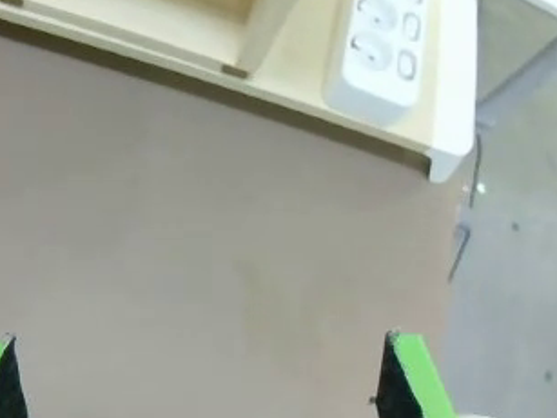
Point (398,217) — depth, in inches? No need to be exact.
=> About 23 inches from the camera.
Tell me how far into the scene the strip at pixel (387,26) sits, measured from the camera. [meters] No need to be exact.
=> 0.54 meters, roughly.
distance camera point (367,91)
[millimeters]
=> Maybe 508 millimeters.
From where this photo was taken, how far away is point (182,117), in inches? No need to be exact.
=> Roughly 22 inches.
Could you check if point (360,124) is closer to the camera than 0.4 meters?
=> no
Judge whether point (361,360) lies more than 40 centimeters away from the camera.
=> yes
